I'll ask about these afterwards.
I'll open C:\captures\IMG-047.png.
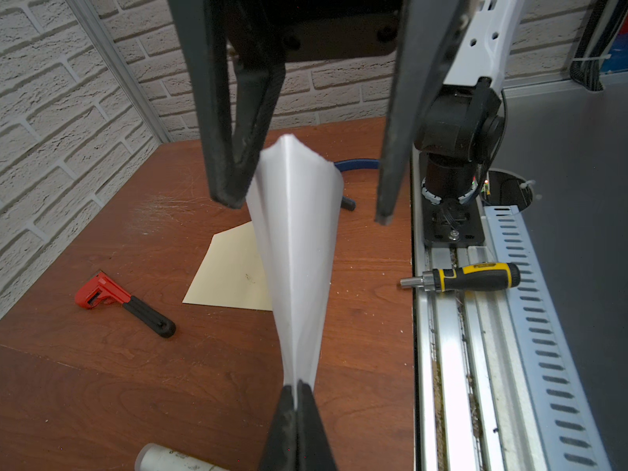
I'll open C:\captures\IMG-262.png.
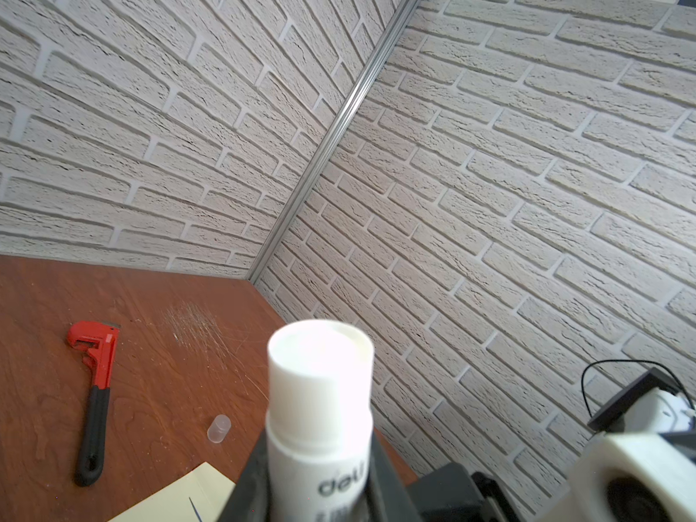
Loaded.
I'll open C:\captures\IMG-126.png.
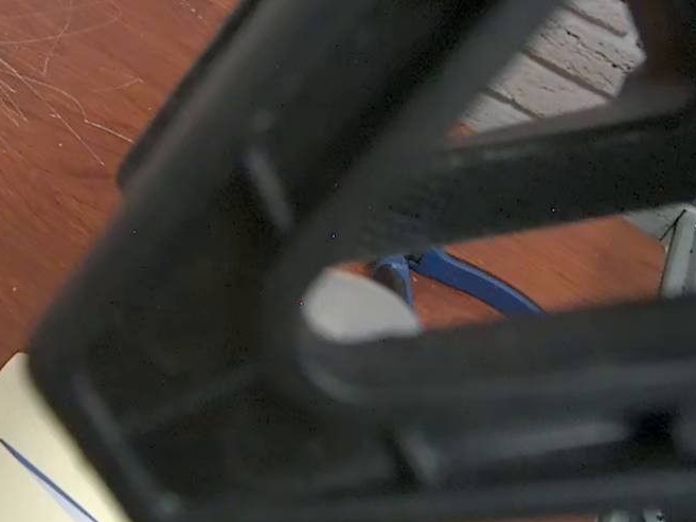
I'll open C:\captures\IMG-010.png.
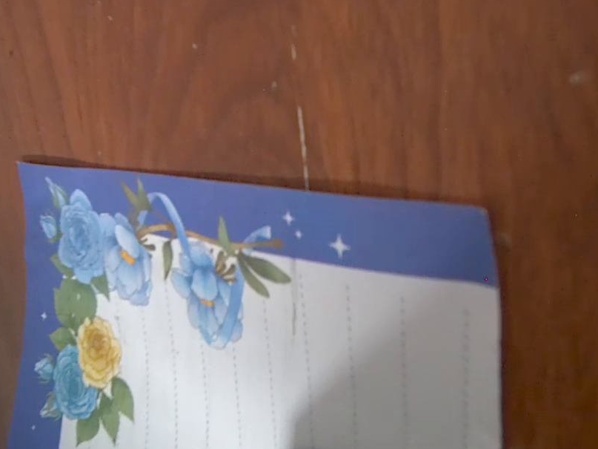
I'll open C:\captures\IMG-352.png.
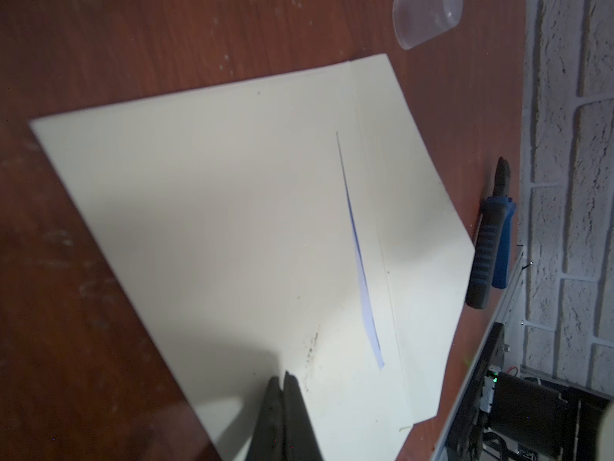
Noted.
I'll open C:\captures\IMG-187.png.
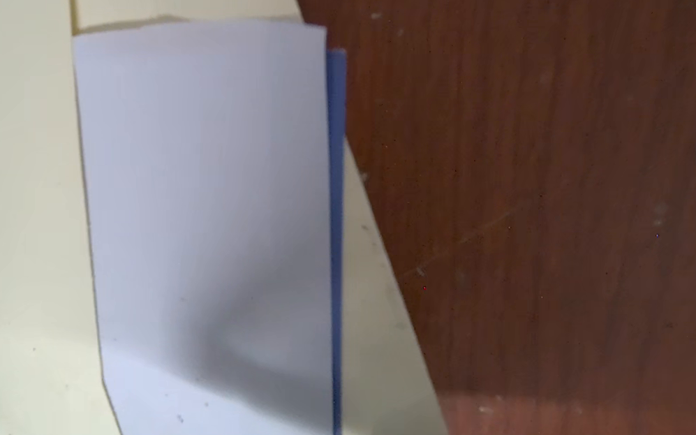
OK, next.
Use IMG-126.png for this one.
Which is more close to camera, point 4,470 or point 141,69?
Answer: Of point 4,470 and point 141,69, nearest the camera position is point 4,470.
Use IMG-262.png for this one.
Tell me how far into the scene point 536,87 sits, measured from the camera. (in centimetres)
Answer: The depth of point 536,87 is 66.7 centimetres.
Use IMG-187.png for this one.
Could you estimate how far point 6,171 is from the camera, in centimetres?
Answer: Point 6,171 has a depth from the camera of 9.4 centimetres.
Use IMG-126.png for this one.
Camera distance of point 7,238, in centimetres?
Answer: The camera is separated from point 7,238 by 39.1 centimetres.
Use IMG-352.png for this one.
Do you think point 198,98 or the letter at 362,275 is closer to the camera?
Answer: Of point 198,98 and the letter at 362,275, the lower depth value goes to point 198,98.
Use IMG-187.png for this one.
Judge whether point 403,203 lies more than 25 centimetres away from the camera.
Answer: No
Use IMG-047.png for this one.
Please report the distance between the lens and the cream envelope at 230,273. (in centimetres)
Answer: Relative to the camera, the cream envelope at 230,273 sits at a depth of 40.8 centimetres.
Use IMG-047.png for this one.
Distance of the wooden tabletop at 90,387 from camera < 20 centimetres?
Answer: No
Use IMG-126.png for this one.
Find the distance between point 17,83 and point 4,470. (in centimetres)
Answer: The vector from point 17,83 to point 4,470 has a length of 27.9 centimetres.
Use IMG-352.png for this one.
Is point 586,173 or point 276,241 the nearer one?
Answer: Between point 586,173 and point 276,241, the one closer to the camera is point 276,241.
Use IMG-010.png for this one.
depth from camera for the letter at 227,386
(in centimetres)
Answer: The letter at 227,386 has a depth from the camera of 10.3 centimetres.
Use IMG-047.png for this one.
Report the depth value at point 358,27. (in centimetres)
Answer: Point 358,27 appears at a camera distance of 10.9 centimetres.
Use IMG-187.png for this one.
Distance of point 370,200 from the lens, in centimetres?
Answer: The image puts point 370,200 at a depth of 9.9 centimetres.
